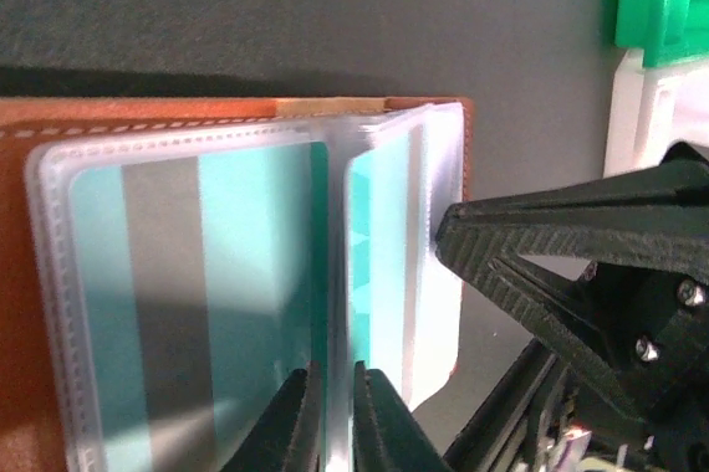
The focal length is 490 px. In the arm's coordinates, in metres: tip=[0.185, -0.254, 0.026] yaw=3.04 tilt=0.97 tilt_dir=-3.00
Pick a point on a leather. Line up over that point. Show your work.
Leather: at (0, 445)
Spot straight below the gripper: (316, 384)
Error right in the image ≈ -0.052 m
Error up in the image ≈ 0.013 m, after correcting for the viewing angle (in raw pixels, the point is below the landing spot)
Image right, in the arm's axes = (cos(yaw), sin(yaw)) = (cos(3.04), sin(3.04)) = (-0.995, 0.101)
Image up, in the arm's axes = (-sin(yaw), cos(yaw)) = (-0.101, -0.995)
Move = error right × image right + error up × image up = -0.052 × (-0.995, 0.101) + 0.013 × (-0.101, -0.995) = (0.050, -0.018) m
Goal = tip + move = (0.185, -0.254) + (0.050, -0.018) = (0.235, -0.272) m
Distance to move = √(0.050² + (-0.018)²) = 0.053 m
Lined up before the move (within 0.02 m)? 0.053 ≥ 0.02, so no
